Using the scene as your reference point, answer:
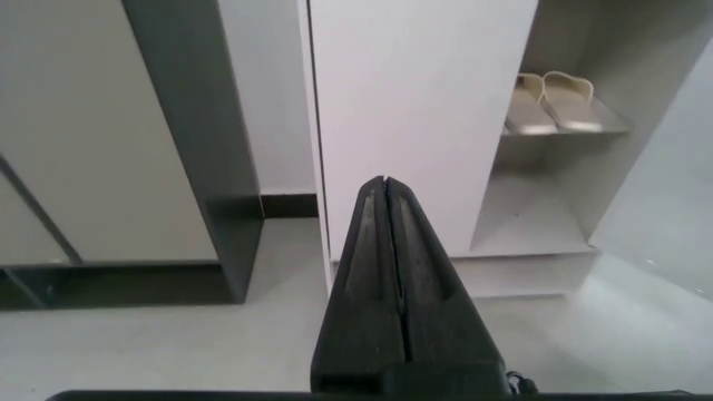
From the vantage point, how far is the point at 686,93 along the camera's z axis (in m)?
0.412

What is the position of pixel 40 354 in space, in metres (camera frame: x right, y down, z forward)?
(-0.501, 0.238, 0.581)

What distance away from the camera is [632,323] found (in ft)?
2.038

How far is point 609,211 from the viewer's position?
21.04 inches

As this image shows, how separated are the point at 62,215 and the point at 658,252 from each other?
833 millimetres

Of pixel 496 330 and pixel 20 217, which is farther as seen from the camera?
pixel 496 330

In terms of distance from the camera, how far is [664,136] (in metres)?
0.446

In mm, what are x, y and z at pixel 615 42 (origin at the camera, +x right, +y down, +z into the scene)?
(384, -240, 532)

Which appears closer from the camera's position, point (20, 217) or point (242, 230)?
point (20, 217)

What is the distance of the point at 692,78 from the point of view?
404 mm

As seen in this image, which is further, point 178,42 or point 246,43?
point 246,43

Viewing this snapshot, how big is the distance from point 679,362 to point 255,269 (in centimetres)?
73.1

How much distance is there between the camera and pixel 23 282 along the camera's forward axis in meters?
0.580

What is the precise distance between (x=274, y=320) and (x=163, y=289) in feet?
0.654

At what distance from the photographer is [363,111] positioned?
416mm

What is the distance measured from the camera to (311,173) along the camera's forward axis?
0.754 m

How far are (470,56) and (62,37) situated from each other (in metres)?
0.402

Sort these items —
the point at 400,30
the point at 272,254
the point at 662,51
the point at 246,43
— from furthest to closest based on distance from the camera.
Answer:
1. the point at 272,254
2. the point at 246,43
3. the point at 662,51
4. the point at 400,30

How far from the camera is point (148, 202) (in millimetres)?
484

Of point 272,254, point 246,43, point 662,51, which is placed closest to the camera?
point 662,51

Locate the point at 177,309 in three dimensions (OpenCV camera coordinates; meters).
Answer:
(-0.308, 0.180, 0.635)

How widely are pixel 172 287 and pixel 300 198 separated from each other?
301 millimetres

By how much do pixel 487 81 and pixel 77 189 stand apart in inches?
20.36
